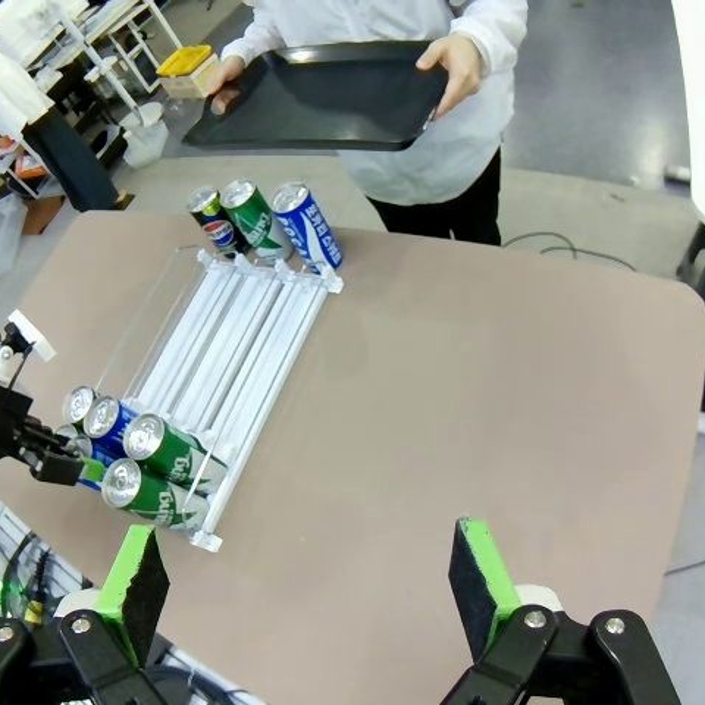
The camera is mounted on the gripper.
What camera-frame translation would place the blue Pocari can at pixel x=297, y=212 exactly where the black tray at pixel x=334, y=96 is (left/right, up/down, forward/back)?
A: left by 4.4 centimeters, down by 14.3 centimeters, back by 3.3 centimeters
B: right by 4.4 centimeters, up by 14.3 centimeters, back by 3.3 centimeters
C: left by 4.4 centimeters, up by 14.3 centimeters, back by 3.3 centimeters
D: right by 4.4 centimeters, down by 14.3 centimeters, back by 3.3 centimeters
B: right by 4.4 centimeters, up by 14.3 centimeters, back by 3.3 centimeters
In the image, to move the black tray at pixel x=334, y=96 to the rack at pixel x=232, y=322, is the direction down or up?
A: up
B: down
B: down
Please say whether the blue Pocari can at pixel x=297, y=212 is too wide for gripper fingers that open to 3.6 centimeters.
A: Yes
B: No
A: Yes
